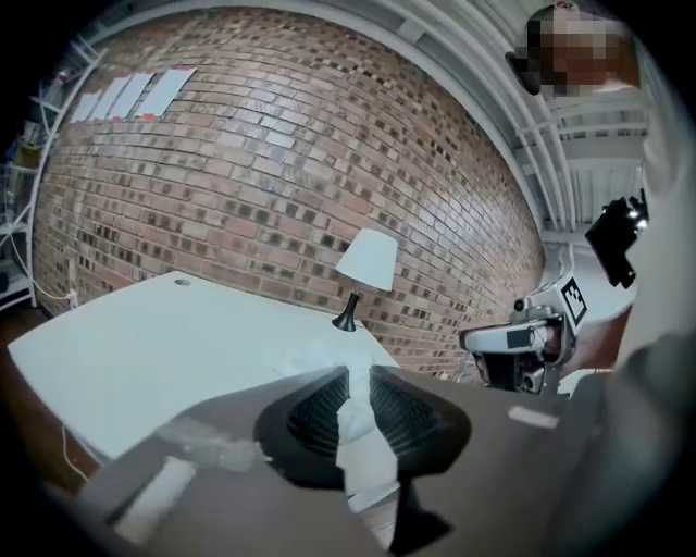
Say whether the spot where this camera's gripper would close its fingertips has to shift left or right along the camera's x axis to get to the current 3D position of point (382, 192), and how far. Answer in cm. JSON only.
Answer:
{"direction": "right", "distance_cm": 11.6}

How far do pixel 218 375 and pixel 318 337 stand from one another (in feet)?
0.940

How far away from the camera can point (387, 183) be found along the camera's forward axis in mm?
654

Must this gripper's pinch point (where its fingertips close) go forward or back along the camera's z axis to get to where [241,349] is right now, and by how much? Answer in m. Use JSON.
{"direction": "forward", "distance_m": 0.176}

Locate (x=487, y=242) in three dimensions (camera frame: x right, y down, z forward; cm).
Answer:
(98.5, -31.6, 99.4)

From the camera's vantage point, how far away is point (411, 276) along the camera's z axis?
0.811 meters

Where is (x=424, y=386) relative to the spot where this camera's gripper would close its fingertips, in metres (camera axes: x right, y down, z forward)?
(0.027, -0.002, -0.039)

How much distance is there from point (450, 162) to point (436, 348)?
3.921 feet

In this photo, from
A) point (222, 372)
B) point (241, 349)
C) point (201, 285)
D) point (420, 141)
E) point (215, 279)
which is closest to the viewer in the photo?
point (222, 372)

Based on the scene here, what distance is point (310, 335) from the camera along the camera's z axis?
1.509 feet

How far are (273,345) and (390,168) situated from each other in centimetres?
81.3

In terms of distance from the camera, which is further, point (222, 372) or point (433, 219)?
point (433, 219)

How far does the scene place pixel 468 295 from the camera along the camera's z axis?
3.379ft

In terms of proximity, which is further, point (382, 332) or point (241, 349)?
point (382, 332)

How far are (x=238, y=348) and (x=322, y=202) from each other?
0.554m

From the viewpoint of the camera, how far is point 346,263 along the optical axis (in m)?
0.526

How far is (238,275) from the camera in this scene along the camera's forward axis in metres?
0.545

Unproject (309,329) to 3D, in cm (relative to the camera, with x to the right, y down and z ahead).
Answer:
(-14.0, 14.0, 49.6)

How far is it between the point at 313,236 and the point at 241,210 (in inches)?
11.26

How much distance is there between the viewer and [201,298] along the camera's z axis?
37.9cm

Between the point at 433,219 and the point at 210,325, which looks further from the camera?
the point at 433,219

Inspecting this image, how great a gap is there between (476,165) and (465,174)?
0.601ft

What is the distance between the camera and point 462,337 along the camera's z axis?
16.5cm

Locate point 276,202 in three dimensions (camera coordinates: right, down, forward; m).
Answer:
(-0.283, -0.301, 0.534)

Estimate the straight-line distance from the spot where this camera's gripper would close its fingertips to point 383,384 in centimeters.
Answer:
2.2

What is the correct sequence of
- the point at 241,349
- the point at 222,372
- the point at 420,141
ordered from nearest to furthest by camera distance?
the point at 222,372, the point at 241,349, the point at 420,141

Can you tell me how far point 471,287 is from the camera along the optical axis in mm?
1023
